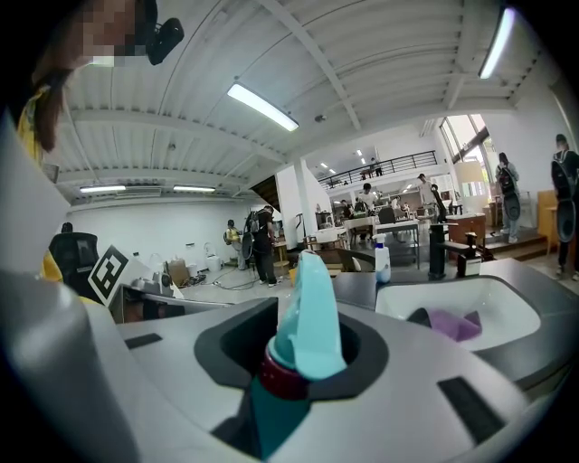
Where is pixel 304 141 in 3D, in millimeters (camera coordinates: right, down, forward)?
(287, -2056, 2817)

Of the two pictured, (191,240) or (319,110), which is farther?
(191,240)

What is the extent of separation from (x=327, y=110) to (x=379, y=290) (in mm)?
2604

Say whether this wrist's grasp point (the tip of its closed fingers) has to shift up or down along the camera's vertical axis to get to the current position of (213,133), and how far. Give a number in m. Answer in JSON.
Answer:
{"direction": "up", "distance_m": 1.703}

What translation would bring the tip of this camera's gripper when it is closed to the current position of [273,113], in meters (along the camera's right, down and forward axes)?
(-0.243, -1.659, 1.419)

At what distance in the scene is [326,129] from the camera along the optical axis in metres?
2.448

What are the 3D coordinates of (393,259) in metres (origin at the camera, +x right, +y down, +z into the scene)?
(1.910, 0.536, 2.219)

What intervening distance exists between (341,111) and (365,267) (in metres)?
2.605

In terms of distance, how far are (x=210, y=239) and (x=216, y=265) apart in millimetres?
1051

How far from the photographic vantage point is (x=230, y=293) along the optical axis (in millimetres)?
2374

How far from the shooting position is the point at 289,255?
3.578m

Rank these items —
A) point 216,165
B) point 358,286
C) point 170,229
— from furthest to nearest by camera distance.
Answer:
1. point 170,229
2. point 216,165
3. point 358,286

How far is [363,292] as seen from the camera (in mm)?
409

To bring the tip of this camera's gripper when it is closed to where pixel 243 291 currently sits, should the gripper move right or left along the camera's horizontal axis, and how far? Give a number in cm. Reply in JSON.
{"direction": "left", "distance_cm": 90.6}

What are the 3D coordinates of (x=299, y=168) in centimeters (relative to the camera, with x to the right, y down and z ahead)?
(19.0, -149.0, 310.6)

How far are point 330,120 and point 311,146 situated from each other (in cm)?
75.1

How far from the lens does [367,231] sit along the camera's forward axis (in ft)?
9.556

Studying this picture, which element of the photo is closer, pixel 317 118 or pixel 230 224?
pixel 317 118

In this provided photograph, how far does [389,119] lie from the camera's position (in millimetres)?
1838

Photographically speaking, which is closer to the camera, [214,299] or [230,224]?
[214,299]

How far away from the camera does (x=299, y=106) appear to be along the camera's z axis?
68.85 inches

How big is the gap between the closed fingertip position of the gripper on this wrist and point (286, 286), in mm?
2463

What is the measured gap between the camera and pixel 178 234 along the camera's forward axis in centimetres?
386.9

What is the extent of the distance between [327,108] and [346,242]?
8.454 ft

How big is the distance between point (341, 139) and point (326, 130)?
1.251 feet

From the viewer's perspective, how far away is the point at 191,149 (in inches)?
85.44

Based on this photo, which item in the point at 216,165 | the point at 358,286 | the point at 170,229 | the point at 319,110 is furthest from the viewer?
the point at 170,229
